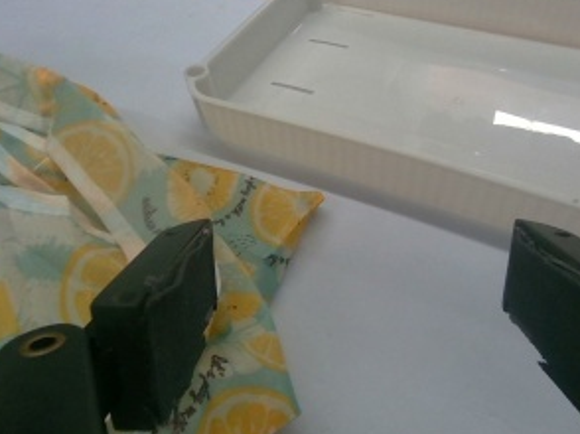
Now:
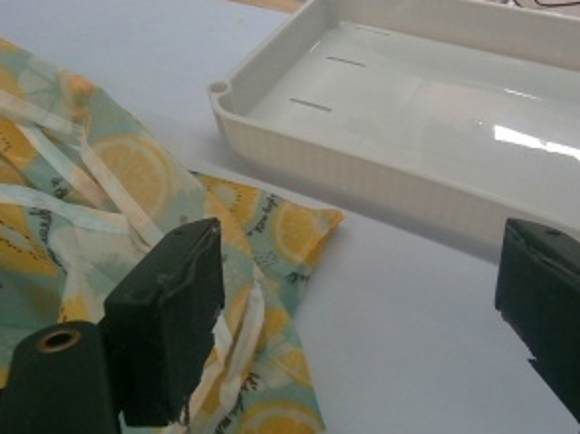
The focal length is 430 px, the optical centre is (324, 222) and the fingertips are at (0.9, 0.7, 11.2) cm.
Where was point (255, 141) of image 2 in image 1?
[235, 124]
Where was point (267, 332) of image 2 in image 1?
[237, 315]
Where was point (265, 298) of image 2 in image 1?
[237, 282]
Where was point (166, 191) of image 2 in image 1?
[129, 173]
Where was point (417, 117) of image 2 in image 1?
[404, 98]
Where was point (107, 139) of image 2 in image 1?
[69, 126]
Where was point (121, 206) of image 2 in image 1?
[84, 193]
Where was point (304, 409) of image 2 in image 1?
[276, 394]
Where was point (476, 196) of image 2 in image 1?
[458, 171]
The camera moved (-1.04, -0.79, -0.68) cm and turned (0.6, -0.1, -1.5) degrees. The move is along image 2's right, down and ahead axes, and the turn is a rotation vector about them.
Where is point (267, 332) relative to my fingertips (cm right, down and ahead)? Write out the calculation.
Match in image 1: (237, 315)
Lens distortion: small
With the camera's turn undone = (237, 315) rotated by (-0.6, 0.1, 1.5) degrees = (235, 317)
Shift in x = 235 - 267 = -32 px
Pixels from centre = 235 - 324 = -89 px
Depth = (focal length * move right - pixels from centre * move ahead) / shift = (430 * (-1.04) - (-89) * (-0.68)) / (-32) = (-447.2 - 60.52) / (-32) = -507.72 / (-32) = 15.9 cm
Right of the camera = (x - centre x) * depth / focal length = (267 - 324) * 15.9 / 430 = -2.1 cm
Down from the camera = (y - centre y) * depth / focal length = (332 - 222) * 15.9 / 430 = 4.1 cm
From the fingertips = (right, down, depth) - fingertips = (-2.1, 4.1, 15.9) - (0.9, 0.7, 11.2) = (-3.0, 3.4, 4.7) cm
Is that point where the fingertips would close? no
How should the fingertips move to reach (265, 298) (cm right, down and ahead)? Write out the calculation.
Match in image 1: (237, 282)
Lens distortion: small
With the camera's turn undone = (237, 282) rotated by (-0.6, 0.1, 1.5) degrees = (236, 284)
Shift in x = 236 - 265 = -29 px
Pixels from centre = 236 - 324 = -88 px
Depth = (focal length * move right - pixels from centre * move ahead) / shift = (430 * (-1.04) - (-88) * (-0.68)) / (-29) = (-447.2 - 59.84) / (-29) = -507.04 / (-29) = 17.5 cm
Right of the camera = (x - centre x) * depth / focal length = (265 - 324) * 17.5 / 430 = -2.4 cm
Down from the camera = (y - centre y) * depth / focal length = (298 - 222) * 17.5 / 430 = 3.1 cm
From the fingertips = (right, down, depth) - fingertips = (-2.4, 3.1, 17.5) - (0.9, 0.7, 11.2) = (-3.3, 2.4, 6.3) cm
Is that point where the fingertips would close? no
